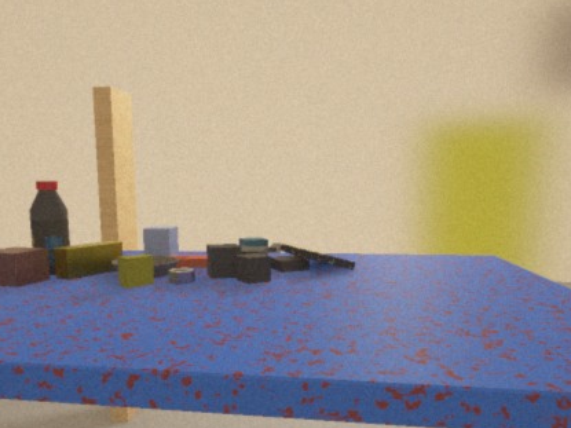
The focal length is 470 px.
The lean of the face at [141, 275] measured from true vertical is 0 degrees.
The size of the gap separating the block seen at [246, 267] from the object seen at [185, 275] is 0.057 meters.
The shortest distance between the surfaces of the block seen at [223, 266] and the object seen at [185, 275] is 0.025 meters.
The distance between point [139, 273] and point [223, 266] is 0.118 meters.
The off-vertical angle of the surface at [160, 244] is 0 degrees.
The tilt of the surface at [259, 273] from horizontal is 90 degrees.
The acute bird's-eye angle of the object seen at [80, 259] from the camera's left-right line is 61 degrees.
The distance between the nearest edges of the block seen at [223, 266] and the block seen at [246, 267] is 0.013 meters.
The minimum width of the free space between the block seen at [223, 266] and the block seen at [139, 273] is 0.081 meters.
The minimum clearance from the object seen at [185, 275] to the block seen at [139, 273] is 0.019 meters.
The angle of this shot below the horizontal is 3 degrees.
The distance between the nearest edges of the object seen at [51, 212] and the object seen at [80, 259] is 0.022 meters.
